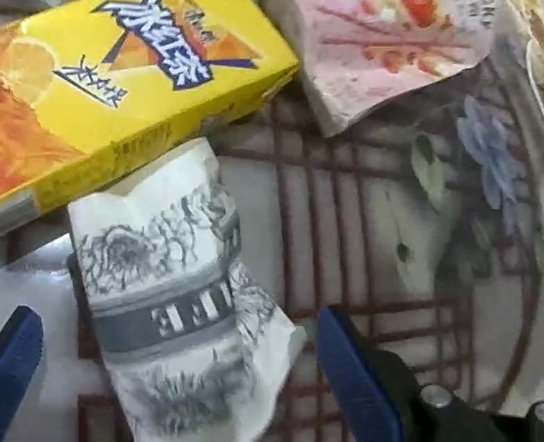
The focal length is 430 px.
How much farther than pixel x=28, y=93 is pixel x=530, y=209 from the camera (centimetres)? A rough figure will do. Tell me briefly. Pixel x=530, y=209 sits deeper in the scene than pixel x=28, y=93, by 18 centimeters.
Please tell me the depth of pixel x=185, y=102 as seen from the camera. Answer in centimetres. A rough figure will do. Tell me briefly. Pixel x=185, y=102 lies at roughly 13 centimeters from the camera.
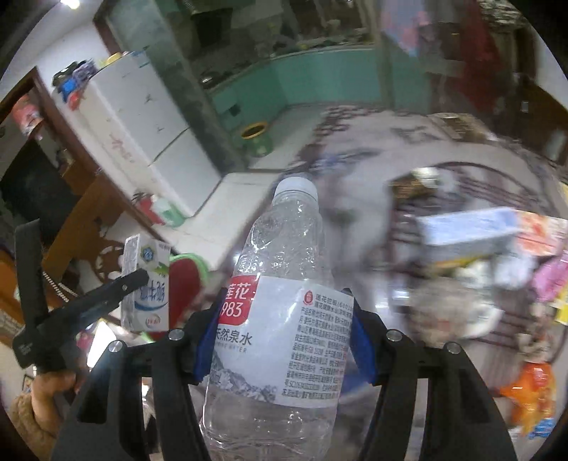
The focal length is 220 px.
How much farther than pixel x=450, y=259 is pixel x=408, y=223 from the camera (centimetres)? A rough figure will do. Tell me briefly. Pixel x=408, y=223 sits deeper in the scene than pixel x=450, y=259, by 9 centimeters.
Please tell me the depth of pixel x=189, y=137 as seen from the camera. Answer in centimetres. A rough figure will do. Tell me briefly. Pixel x=189, y=137 lies at roughly 149 centimeters from the camera.
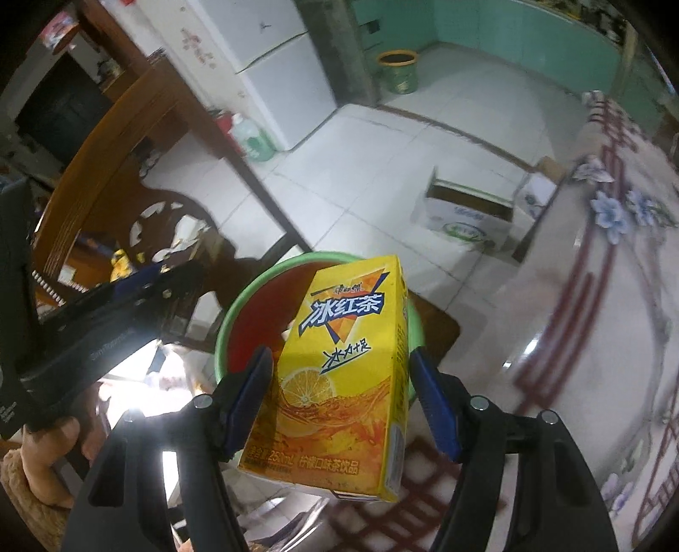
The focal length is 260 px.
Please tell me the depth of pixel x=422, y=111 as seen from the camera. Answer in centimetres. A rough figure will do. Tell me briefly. Pixel x=422, y=111 lies at roughly 123 centimeters from the camera.
